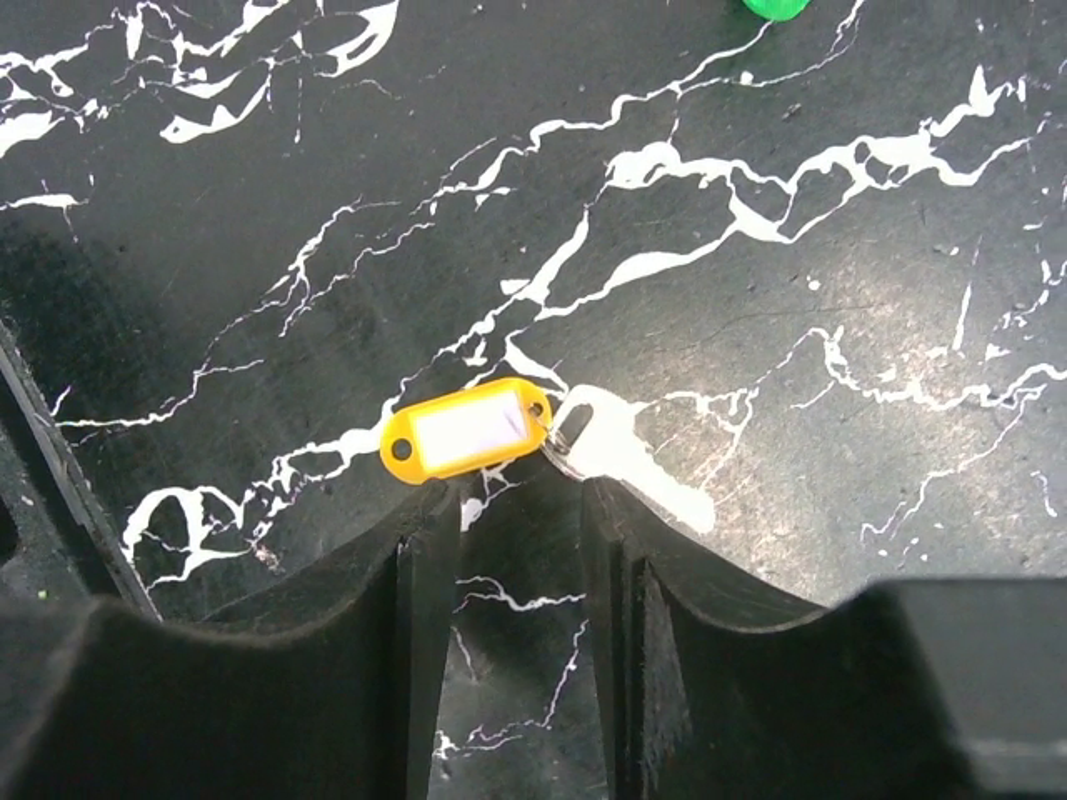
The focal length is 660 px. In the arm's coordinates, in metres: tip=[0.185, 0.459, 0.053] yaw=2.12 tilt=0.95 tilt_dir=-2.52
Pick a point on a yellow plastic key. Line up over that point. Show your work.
Yellow plastic key: pixel (490, 424)
Spot straight below the gripper: (512, 474)
Error right in the image: about -0.006 m
Error up in the image: about 0.014 m
Image right, in the arm's axes = (cos(yaw), sin(yaw)) = (cos(2.12), sin(2.12)) = (-0.522, 0.853)
Image up, in the arm's axes = (-sin(yaw), cos(yaw)) = (-0.853, -0.522)
Move = error right * image right + error up * image up = -0.006 * (-0.522, 0.853) + 0.014 * (-0.853, -0.522) = (-0.009, -0.012) m
Target = tip + move = (0.185, 0.459) + (-0.009, -0.012) = (0.176, 0.447) m
Distance to move = sqrt((-0.009)^2 + (-0.012)^2) = 0.015 m
Lined up before moving (within 0.02 m)? 0.015 < 0.02, so yes
